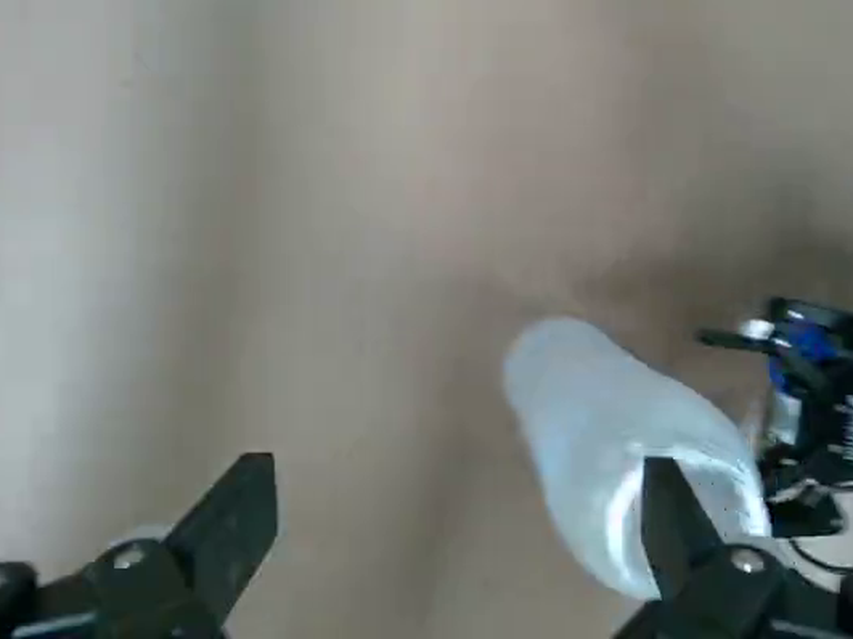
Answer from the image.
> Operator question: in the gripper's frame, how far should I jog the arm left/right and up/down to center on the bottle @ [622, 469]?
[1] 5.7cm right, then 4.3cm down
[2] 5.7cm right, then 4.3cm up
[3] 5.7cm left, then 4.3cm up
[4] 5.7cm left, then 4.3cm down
[1]
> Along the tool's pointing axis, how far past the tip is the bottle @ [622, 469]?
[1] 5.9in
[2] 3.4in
[2]
